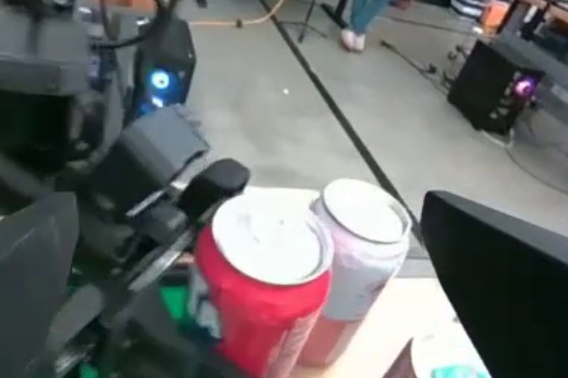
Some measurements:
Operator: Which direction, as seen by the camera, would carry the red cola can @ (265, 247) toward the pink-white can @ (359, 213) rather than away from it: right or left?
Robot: right
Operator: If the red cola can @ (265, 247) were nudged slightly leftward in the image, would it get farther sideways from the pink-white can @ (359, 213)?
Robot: yes
